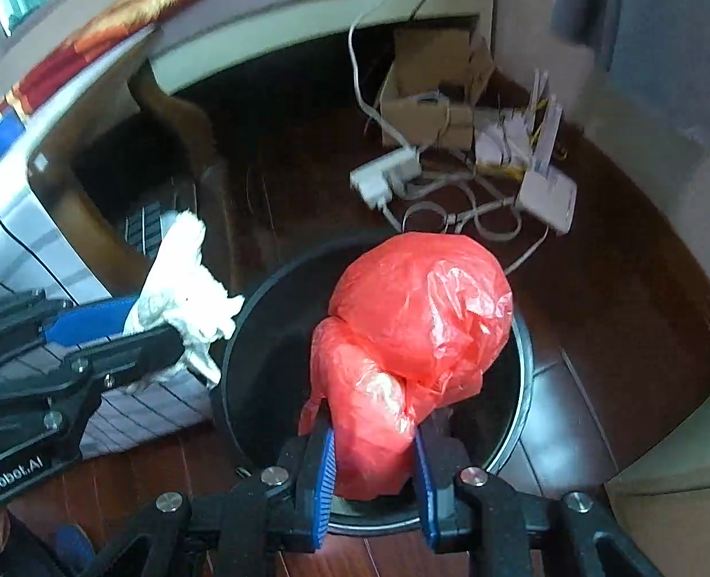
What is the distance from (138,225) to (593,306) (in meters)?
0.885

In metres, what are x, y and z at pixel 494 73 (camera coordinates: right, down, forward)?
(0.381, -0.618, 0.794)

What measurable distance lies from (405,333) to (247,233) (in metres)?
0.642

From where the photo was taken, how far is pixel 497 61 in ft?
2.494

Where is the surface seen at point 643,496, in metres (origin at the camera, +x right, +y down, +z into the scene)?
(0.335, 0.233, 0.244)

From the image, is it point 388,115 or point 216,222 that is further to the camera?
point 388,115

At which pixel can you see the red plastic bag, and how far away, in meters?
[413,336], 0.096 meters

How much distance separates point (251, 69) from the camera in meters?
0.687

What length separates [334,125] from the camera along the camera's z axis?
0.844 meters

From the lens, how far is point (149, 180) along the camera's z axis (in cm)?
70.0

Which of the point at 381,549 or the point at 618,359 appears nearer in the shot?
the point at 381,549

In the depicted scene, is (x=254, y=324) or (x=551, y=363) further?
(x=551, y=363)

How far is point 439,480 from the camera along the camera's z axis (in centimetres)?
7.2

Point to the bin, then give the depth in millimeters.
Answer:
(264, 360), 314 millimeters

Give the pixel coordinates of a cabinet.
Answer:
(709,525)

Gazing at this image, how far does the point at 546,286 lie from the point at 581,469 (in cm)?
29.5

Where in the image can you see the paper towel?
[185, 290]

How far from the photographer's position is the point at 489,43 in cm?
71.0

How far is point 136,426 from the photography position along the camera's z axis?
36.5 centimetres

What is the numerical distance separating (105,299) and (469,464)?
167 mm

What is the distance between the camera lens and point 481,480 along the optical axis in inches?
2.73
